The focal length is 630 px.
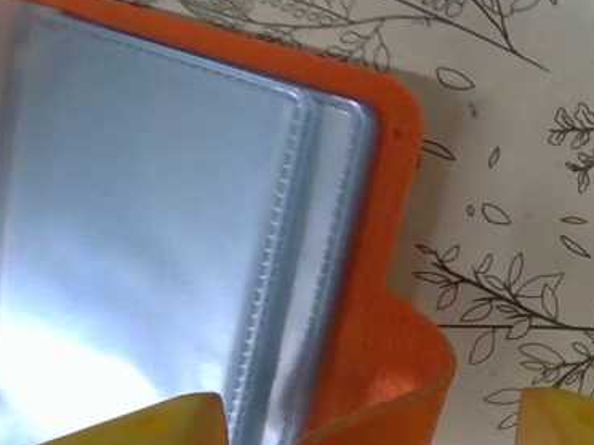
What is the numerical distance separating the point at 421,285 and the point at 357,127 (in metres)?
0.031

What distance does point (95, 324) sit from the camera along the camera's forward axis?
0.398 ft

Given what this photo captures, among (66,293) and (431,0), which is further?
(66,293)

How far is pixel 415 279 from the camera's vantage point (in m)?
0.109

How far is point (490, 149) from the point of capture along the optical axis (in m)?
0.101

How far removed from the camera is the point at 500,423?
110mm

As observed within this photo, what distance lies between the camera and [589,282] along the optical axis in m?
0.101

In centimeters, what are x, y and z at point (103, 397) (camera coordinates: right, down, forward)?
(-3.6, 3.3, 12.4)

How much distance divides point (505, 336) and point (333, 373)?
0.099 feet

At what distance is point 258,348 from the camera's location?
0.361 feet

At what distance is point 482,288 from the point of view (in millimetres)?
106

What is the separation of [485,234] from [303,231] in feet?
0.101

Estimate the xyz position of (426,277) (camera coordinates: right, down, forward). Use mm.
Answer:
(23, 10, 109)

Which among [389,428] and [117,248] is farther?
[117,248]

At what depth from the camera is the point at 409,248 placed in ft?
0.355

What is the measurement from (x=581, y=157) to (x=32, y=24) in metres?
0.096

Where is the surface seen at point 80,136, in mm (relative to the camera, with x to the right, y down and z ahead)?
(-38, -15, 113)

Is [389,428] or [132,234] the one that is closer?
[389,428]

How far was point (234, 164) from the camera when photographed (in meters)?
0.104

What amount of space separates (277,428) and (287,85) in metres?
0.059

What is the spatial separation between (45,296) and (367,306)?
0.201 feet
